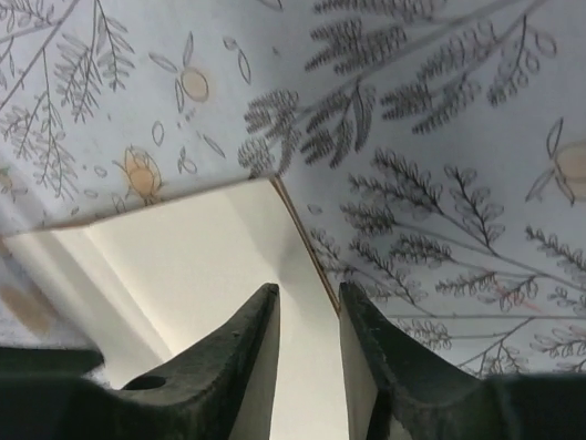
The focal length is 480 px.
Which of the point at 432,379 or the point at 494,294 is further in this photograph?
the point at 494,294

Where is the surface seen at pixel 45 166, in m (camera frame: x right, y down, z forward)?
(-0.099, -0.021, 0.197)

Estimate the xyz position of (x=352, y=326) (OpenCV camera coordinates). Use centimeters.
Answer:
(1.4, 2.4, 10.7)

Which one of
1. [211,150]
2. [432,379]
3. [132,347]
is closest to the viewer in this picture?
[432,379]

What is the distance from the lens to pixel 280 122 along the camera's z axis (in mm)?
129

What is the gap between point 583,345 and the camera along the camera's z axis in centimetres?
11.9

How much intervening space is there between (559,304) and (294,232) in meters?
0.08

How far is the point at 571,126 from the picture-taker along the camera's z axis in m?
0.10

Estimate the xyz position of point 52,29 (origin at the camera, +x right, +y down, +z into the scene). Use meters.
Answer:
(-0.075, -0.059, 0.153)

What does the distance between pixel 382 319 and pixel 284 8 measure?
75 mm

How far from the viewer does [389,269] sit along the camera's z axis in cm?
13.8

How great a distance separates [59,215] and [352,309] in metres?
0.15

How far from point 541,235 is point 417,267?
0.03m

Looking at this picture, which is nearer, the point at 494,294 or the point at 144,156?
the point at 494,294

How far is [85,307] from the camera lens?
0.25 metres

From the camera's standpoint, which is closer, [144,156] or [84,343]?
[144,156]

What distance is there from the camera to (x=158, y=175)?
6.51 inches

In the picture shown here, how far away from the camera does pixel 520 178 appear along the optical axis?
0.346 ft

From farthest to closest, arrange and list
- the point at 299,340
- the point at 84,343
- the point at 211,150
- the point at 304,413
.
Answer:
the point at 84,343 → the point at 304,413 → the point at 299,340 → the point at 211,150

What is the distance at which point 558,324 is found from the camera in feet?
0.39

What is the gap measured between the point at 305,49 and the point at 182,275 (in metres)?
0.11

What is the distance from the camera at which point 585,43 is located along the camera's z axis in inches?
3.41

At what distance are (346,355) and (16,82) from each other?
15.1 centimetres
